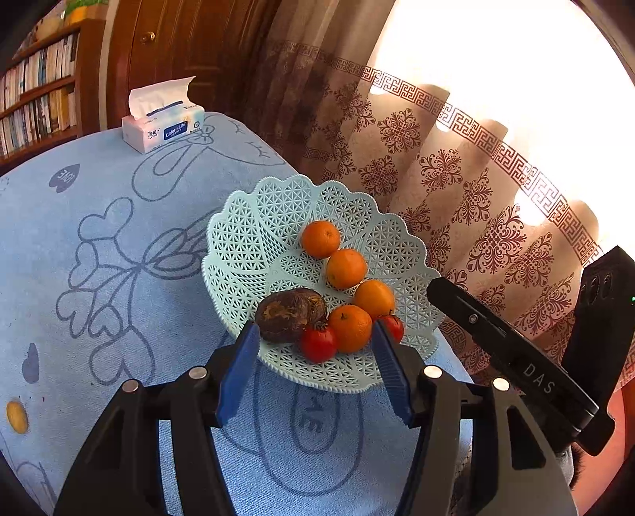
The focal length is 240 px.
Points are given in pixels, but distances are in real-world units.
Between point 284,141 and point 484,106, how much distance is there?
2.473 ft

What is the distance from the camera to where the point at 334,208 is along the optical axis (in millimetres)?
274

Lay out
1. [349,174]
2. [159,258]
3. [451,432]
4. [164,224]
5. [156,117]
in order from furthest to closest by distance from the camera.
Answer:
[349,174]
[156,117]
[164,224]
[159,258]
[451,432]

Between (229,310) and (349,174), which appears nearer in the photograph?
(229,310)

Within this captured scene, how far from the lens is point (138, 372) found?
0.437ft

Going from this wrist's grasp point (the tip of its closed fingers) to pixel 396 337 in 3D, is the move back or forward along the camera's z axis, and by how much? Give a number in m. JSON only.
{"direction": "forward", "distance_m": 0.052}

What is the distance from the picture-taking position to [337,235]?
24.5cm

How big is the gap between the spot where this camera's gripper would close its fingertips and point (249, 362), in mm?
45

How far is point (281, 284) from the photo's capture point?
0.738ft

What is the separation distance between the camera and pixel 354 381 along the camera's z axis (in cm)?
14.8

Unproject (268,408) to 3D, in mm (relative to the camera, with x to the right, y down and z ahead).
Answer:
(-34, 107, 153)

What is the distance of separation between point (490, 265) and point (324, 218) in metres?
0.303

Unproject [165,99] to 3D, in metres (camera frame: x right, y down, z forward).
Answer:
(-0.248, -0.269, 0.281)

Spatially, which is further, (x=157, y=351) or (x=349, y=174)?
(x=349, y=174)

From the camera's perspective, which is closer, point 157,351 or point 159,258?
point 157,351

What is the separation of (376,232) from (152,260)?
239 mm

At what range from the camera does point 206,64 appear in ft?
2.659

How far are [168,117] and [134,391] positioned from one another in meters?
0.387

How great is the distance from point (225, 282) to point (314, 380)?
0.095 metres

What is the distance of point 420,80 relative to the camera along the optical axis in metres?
0.469

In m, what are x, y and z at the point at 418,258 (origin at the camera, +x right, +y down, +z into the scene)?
(0.111, -0.003, 0.245)

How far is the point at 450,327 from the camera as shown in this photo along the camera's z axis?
1.783 ft

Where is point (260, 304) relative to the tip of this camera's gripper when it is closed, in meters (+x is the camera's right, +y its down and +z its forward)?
(-0.039, -0.004, 0.043)

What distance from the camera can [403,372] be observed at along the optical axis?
0.255 ft

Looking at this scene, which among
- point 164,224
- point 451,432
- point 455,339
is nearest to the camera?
point 451,432

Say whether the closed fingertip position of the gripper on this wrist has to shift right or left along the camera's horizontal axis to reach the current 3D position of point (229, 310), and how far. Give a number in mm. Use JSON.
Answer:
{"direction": "left", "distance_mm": 58}

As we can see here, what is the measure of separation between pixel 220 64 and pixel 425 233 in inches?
47.30
